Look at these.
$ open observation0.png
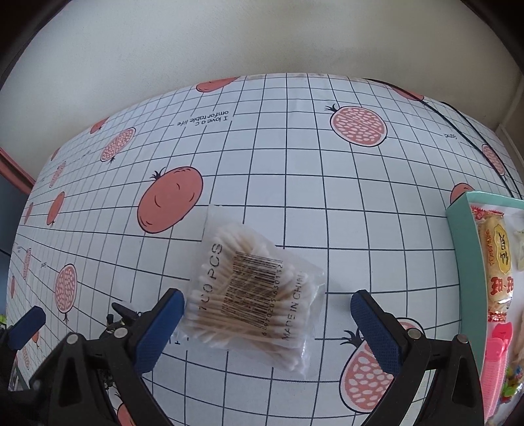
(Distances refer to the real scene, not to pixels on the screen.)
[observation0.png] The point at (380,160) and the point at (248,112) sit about 5.5 in from each other.
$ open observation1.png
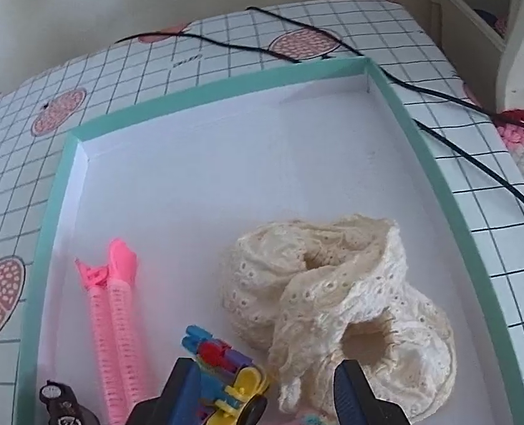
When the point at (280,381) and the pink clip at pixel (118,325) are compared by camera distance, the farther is the pink clip at pixel (118,325).
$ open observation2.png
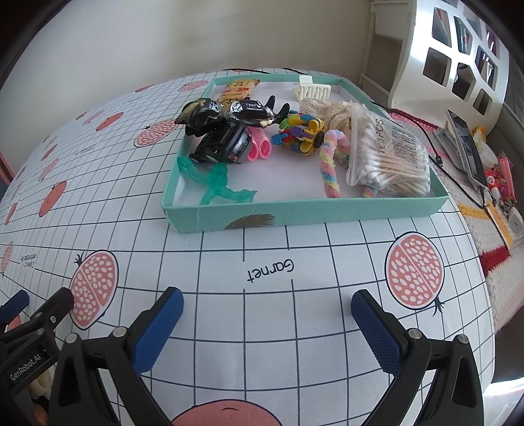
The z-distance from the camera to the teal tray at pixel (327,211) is 4.8 in.
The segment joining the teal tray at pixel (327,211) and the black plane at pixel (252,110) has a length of 4.3 in.
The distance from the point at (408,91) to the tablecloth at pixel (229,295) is 16.9 in.
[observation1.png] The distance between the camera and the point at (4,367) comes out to 7.3 in.
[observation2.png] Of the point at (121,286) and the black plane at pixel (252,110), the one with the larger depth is the black plane at pixel (252,110).
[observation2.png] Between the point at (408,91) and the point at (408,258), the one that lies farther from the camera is the point at (408,91).
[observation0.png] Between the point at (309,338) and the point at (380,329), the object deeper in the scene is the point at (309,338).
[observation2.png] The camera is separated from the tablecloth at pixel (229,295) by 4.3 in.
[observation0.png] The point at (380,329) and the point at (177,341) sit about 4.9 in from each other.
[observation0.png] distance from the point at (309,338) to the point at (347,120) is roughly 7.7 in
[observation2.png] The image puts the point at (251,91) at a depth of 9.0 in.
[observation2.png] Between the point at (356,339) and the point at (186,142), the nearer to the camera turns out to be the point at (356,339).
